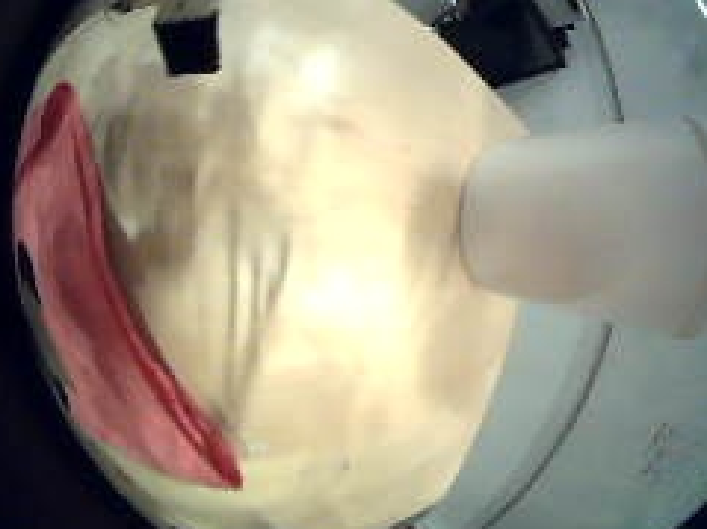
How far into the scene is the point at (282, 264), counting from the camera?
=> 4.9 inches from the camera.
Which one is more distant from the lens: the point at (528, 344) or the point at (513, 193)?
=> The point at (528, 344), by depth.
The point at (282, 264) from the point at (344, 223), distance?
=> Close to 1.7 inches.
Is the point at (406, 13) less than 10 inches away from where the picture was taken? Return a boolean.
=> True
